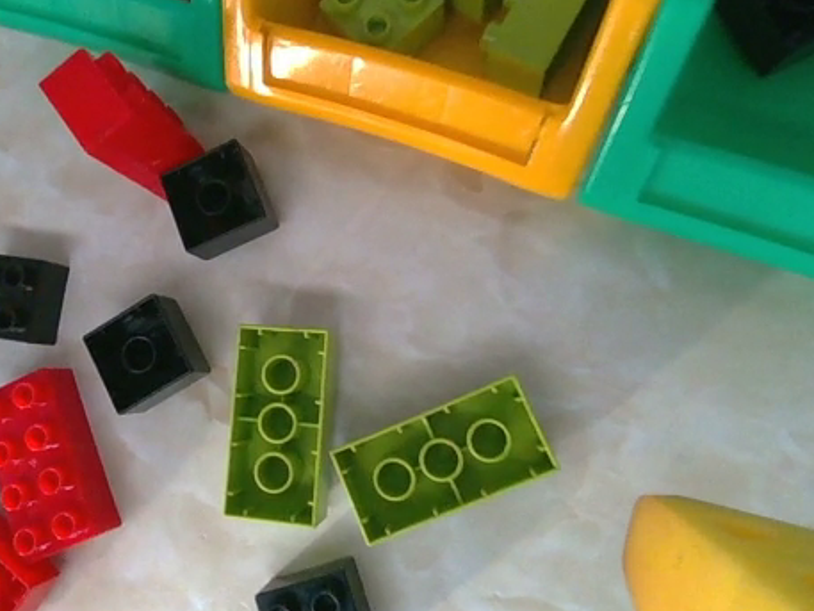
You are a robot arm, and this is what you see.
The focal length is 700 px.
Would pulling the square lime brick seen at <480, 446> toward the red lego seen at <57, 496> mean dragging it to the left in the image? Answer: yes
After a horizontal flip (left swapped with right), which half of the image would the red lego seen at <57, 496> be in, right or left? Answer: right
